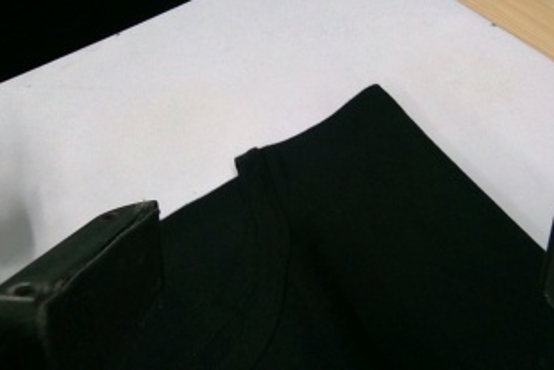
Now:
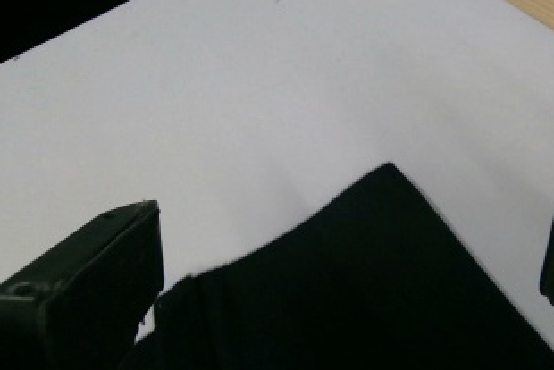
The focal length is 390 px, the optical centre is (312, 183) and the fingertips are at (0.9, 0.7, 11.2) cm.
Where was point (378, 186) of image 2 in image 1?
[370, 99]
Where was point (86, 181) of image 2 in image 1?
[177, 106]
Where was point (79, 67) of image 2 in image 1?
[166, 39]
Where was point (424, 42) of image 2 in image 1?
[401, 24]
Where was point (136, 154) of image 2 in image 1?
[210, 91]
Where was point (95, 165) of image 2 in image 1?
[182, 97]
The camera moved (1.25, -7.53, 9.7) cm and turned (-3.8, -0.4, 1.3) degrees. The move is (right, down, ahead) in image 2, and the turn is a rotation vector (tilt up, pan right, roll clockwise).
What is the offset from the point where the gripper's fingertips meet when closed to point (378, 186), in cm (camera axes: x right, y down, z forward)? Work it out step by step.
In image 1: (370, 99)
Lens distortion: small
Corrected for the turn = (370, 99) rotated by (3.8, 0.4, -1.3) degrees = (372, 70)
Shift in y = 70 - 186 = -116 px
Pixels from centre = 70 - 183 = -113 px
Depth = (focal length * move down - pixels from centre * move ahead) / shift = (390 * (-7.53) - (-113) * 9.7) / (-116) = (-2936.7 - (-1096.1)) / (-116) = -1840.6 / (-116) = 15.9 cm
Right of the camera = (x - centre x) * depth / focal length = (378 - 312) * 15.9 / 390 = 2.7 cm
Down from the camera = (y - centre y) * depth / focal length = (186 - 183) * 15.9 / 390 = 0.1 cm
From the fingertips = (right, down, depth) - fingertips = (2.7, 0.1, 15.9) - (0.9, 0.7, 11.2) = (1.8, -0.6, 4.7) cm
Between the fingers? no
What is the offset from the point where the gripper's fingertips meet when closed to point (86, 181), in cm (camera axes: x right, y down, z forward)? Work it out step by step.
In image 1: (177, 106)
Lens distortion: small
Corrected for the turn = (177, 106) rotated by (3.8, 0.4, -1.3) degrees = (176, 82)
Shift in y = 82 - 181 = -99 px
Pixels from centre = 82 - 183 = -101 px
Depth = (focal length * move down - pixels from centre * move ahead) / shift = (390 * (-7.53) - (-101) * 9.7) / (-99) = (-2936.7 - (-979.7)) / (-99) = -1957 / (-99) = 19.8 cm
Right of the camera = (x - centre x) * depth / focal length = (86 - 312) * 19.8 / 390 = -11.5 cm
Down from the camera = (y - centre y) * depth / focal length = (181 - 183) * 19.8 / 390 = -0.1 cm
From the fingertips = (right, down, depth) - fingertips = (-11.5, -0.1, 19.8) - (0.9, 0.7, 11.2) = (-12.4, -0.8, 8.6) cm
Between the fingers? no
